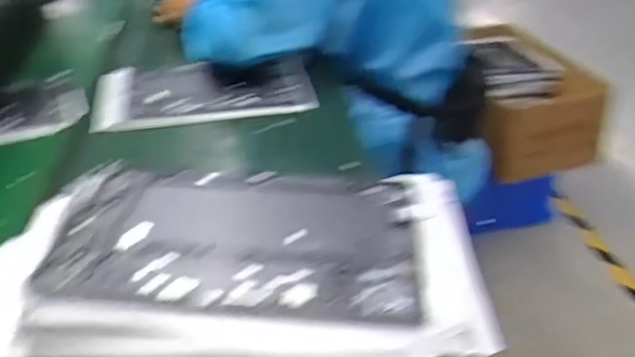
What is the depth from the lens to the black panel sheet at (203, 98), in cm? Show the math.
Edge pixels: (93, 104), (311, 82)
True size across the line of sight ≈ 32.4 cm
Size in pixels = √((311 − 93)² + (104 − 82)²) = 219 px
Focal length ≈ 640 px
Distance = focal length × true size ÷ size in pixels = 640 × 32.4 ÷ 219 = 94.7 cm
